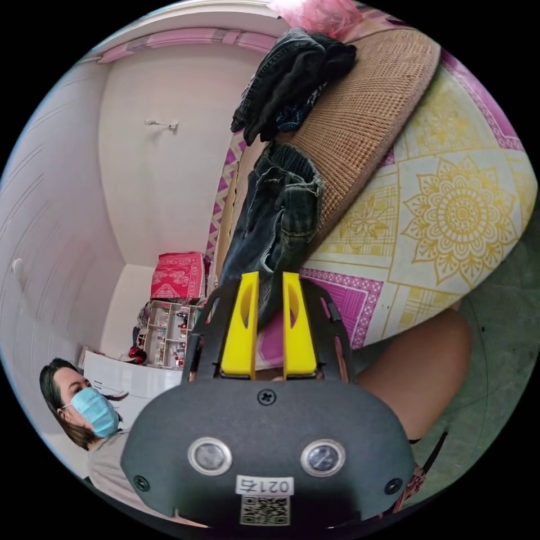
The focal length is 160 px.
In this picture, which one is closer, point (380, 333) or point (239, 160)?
point (380, 333)

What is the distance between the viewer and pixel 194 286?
3613 mm

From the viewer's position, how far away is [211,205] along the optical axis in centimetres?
289.8

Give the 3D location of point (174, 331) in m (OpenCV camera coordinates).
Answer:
(-2.440, 1.416, 3.357)

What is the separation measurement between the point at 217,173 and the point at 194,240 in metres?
1.811

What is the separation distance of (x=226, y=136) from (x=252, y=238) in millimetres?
2500

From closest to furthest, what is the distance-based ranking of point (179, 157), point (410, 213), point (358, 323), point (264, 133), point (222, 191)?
point (410, 213), point (358, 323), point (264, 133), point (179, 157), point (222, 191)

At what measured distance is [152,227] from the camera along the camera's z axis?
9.702 feet

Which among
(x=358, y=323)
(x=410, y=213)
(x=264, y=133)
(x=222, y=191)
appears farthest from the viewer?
(x=222, y=191)

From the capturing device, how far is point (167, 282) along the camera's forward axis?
3.446 metres

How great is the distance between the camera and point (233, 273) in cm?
62.9

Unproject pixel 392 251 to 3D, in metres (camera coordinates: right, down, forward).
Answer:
(0.148, -0.028, 0.163)

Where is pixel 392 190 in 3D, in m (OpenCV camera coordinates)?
(0.161, -0.113, 0.160)

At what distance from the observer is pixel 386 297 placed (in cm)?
16.6

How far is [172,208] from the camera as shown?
8.963 ft

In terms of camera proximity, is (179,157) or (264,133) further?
(179,157)

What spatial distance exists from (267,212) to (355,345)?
39.7cm

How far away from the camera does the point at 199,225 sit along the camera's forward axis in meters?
3.249

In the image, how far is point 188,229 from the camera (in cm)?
328.5

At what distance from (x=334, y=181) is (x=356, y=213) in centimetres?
8.0

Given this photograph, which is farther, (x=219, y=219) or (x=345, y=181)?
(x=219, y=219)

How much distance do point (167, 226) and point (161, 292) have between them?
5.144ft

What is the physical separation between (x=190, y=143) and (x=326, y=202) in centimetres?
283.7
